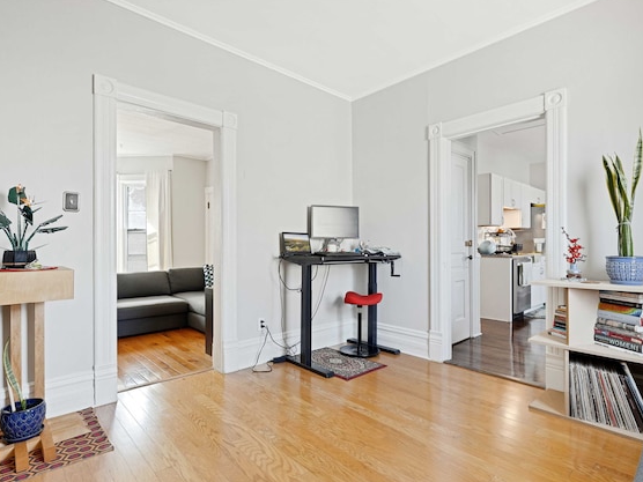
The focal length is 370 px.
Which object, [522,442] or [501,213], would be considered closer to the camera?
[522,442]

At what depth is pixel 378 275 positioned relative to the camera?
414cm

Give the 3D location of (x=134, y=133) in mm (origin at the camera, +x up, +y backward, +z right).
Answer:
(1495, -5184, -2594)

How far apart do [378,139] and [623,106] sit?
6.99 ft

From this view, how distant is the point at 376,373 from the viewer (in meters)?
3.24

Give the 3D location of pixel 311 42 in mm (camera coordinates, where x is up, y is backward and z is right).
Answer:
(1719, -3224, -85)

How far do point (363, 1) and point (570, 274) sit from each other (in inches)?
95.0

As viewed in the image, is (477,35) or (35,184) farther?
(477,35)

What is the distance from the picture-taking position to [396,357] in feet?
12.1

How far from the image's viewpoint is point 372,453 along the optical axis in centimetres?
201

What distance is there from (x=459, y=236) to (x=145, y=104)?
132 inches

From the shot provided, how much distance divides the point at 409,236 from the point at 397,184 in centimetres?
57

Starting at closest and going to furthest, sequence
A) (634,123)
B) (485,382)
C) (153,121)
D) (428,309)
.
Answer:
(634,123) < (485,382) < (428,309) < (153,121)

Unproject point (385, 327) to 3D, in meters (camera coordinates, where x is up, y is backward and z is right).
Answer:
(-0.94, -4.06, 0.70)

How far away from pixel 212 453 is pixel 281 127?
9.36 ft

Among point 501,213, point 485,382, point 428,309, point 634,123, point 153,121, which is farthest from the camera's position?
point 501,213

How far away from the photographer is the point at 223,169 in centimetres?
326

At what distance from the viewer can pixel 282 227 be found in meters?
3.70

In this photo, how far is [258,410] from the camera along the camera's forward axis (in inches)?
99.0

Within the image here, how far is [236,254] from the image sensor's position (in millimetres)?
3322

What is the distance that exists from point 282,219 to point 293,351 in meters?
1.33

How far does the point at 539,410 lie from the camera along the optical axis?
2492mm
